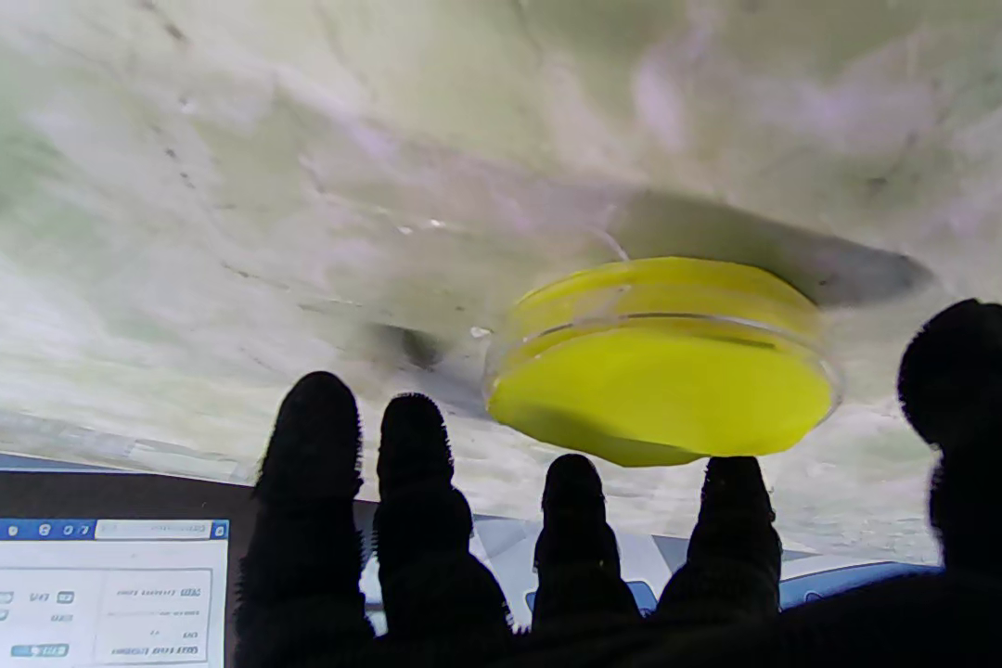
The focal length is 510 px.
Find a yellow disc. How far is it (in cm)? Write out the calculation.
Pixel: (658, 372)
Edges: (490, 378), (812, 347)
Size in the image = sqrt((812 - 490)^2 + (378 - 347)^2) = 323 px
True size: about 6.6 cm
Distance = focal length * true size / size in the image = 510 * 6.6 / 323 = 10.4 cm
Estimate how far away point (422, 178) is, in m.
0.087
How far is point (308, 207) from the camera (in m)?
0.094
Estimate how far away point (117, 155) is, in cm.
8.5
